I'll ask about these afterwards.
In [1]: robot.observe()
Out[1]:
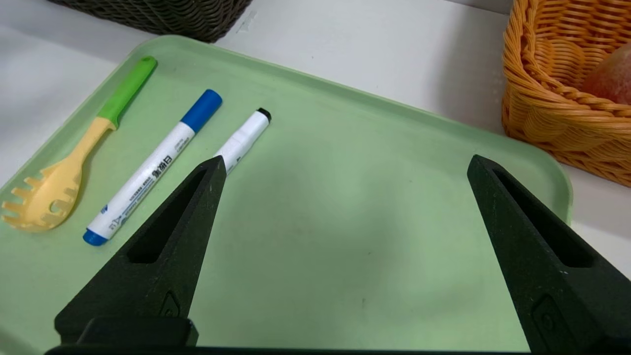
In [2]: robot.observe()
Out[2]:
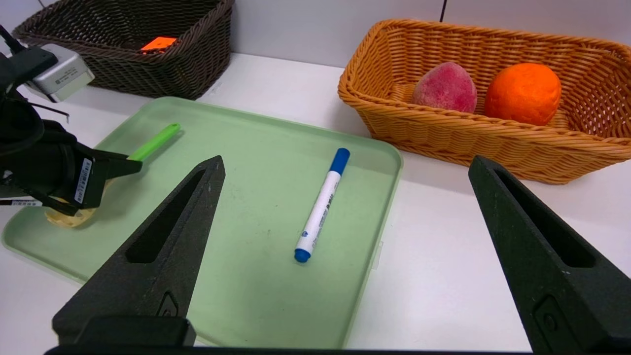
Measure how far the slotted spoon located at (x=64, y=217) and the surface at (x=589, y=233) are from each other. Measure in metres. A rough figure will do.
0.53
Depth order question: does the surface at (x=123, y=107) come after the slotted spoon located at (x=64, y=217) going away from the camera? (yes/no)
Yes.
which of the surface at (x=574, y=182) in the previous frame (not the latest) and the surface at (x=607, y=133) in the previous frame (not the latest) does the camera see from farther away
surface at (x=574, y=182) in the previous frame (not the latest)
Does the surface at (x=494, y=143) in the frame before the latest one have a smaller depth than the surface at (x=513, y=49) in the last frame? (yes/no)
Yes.
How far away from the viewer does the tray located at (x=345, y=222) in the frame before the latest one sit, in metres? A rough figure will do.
0.23
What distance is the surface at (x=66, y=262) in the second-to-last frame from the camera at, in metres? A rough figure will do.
0.22
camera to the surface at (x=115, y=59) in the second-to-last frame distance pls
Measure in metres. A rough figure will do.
0.31
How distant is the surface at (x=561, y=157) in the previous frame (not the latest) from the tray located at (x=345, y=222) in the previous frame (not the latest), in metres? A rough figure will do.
0.18
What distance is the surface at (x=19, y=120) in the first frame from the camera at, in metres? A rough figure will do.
0.28
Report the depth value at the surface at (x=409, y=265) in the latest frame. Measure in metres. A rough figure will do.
0.30
